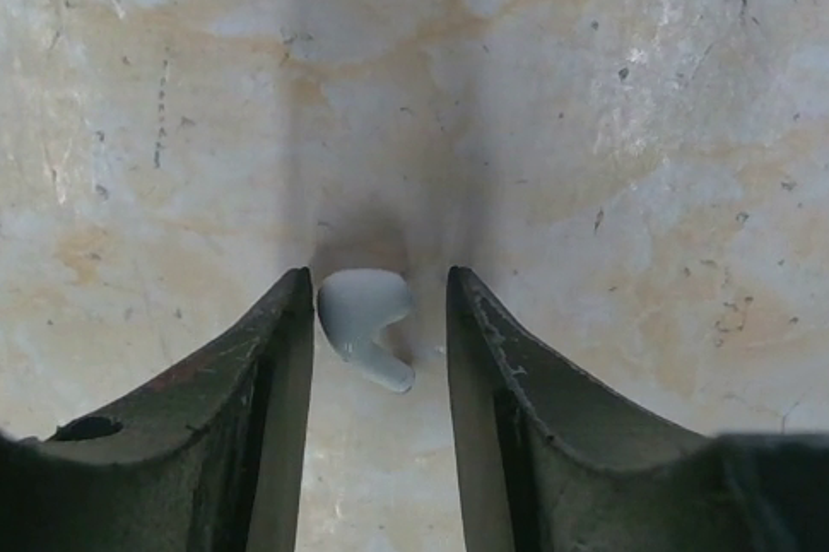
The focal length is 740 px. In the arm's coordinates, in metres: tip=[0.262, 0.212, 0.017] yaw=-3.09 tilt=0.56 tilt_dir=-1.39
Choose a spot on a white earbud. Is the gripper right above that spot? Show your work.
White earbud: at (366, 301)
Going straight down, the gripper lands at: (380, 281)
Offset right in the image: about -0.003 m
Offset up in the image: about -0.004 m
Image right, in the arm's axes = (cos(yaw), sin(yaw)) = (cos(-3.09), sin(-3.09)) = (-0.999, -0.052)
Image up, in the arm's axes = (-sin(yaw), cos(yaw)) = (0.052, -0.999)
Move = offset right * image right + offset up * image up = -0.003 * (-0.999, -0.052) + (-0.004) * (0.052, -0.999) = (0.003, 0.004) m
Target = tip + move = (0.262, 0.212) + (0.003, 0.004) = (0.265, 0.216) m
Length of the move = sqrt(0.003^2 + 0.004^2) = 0.005 m
Lined up (within 0.02 m)? 0.005 < 0.02, so yes
